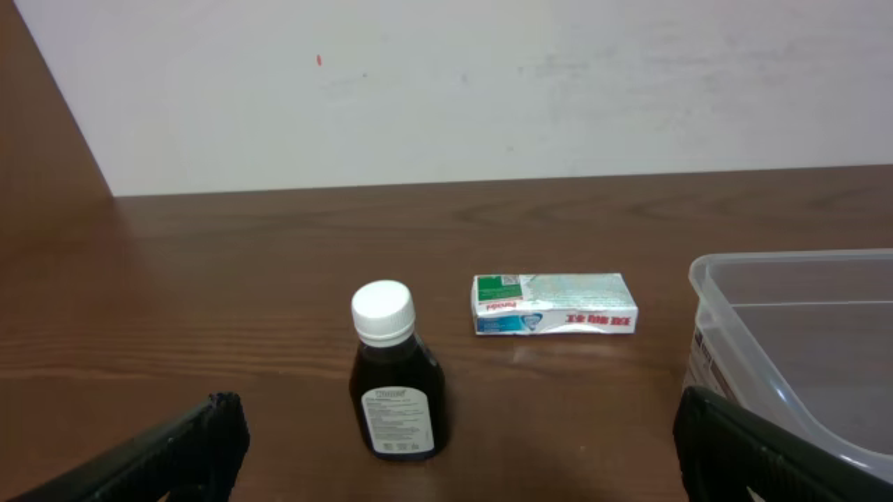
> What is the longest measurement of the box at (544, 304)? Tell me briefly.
It measures roughly 4.7 inches.
